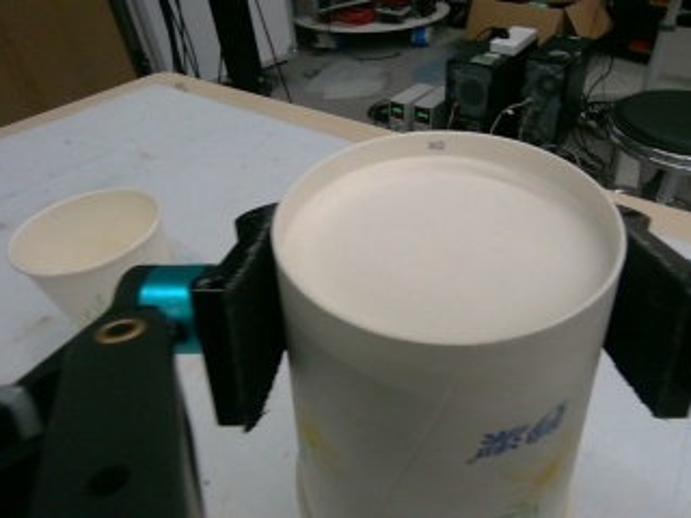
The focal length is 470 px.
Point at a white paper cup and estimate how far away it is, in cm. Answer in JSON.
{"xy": [91, 236], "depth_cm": 26.4}
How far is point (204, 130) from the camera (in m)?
0.503
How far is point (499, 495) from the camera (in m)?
0.085
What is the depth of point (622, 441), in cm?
22.6
